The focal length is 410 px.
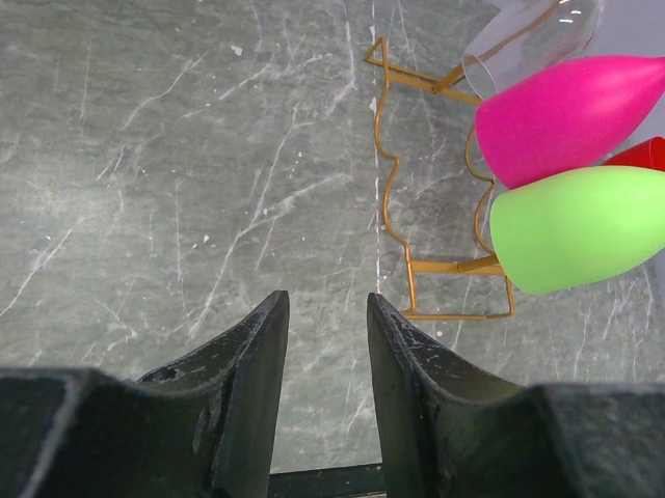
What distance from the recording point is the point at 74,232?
0.337 metres

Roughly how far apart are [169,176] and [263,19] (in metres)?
0.234

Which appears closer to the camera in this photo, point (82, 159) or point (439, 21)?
point (82, 159)

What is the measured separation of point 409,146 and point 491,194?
14.7cm

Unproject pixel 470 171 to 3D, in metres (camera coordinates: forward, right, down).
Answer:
(0.570, 0.195, -0.113)

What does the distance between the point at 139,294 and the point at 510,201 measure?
30.9 cm

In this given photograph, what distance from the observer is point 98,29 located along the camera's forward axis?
15.17 inches

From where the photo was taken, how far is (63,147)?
0.348 metres

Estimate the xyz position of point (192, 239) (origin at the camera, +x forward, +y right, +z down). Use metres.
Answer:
(0.379, -0.130, -0.012)

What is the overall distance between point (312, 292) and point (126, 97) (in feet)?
0.854

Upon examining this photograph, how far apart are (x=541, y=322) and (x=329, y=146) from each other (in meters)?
0.380

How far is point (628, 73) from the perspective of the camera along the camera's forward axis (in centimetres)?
24.7

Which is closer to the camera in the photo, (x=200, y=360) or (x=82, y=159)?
(x=200, y=360)

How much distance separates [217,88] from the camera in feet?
1.399

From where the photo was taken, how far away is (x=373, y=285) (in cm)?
45.4

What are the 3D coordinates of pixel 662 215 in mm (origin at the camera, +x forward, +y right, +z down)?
(231, 190, -21)

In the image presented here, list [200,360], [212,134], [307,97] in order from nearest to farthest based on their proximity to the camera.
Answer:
[200,360] → [212,134] → [307,97]

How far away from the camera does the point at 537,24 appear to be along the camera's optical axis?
0.303m

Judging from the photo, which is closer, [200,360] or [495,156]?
[200,360]

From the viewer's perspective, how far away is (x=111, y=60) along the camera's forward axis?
384 mm

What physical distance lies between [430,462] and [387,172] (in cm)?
45.9

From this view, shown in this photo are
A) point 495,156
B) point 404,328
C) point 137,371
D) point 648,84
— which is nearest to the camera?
point 404,328

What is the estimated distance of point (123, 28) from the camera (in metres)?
0.396
